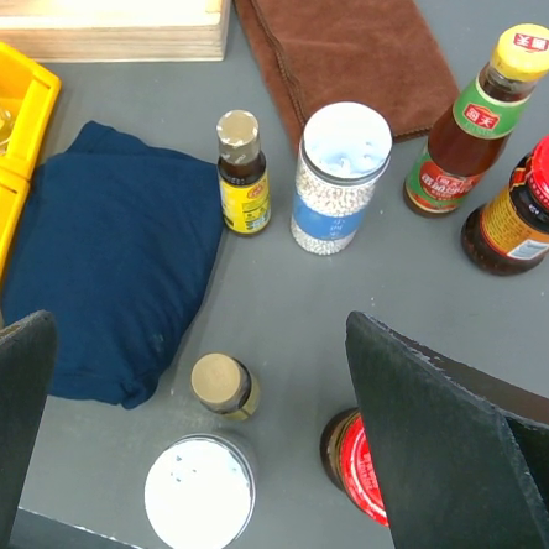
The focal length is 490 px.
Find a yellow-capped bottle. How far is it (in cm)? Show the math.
Pixel: (469, 135)
Edge pixels: (457, 102), (506, 139)
Size in the image = √((506 - 457)² + (139 - 102)²) = 61 px
Real size ≈ 4.2 cm
Distance from the camera = focal length · real size / size in the image = 490 · 4.2 / 61 = 33.7 cm
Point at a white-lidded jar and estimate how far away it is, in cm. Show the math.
Pixel: (345, 144)
Edge pixels: (298, 168), (373, 187)
Size in the image = √((373 - 298)² + (187 - 168)²) = 77 px
Real size ≈ 5.1 cm
Distance from the camera = focal length · real size / size in the image = 490 · 5.1 / 77 = 32.5 cm
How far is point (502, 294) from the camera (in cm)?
41.2
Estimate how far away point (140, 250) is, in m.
0.421
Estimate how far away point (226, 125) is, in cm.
32.1
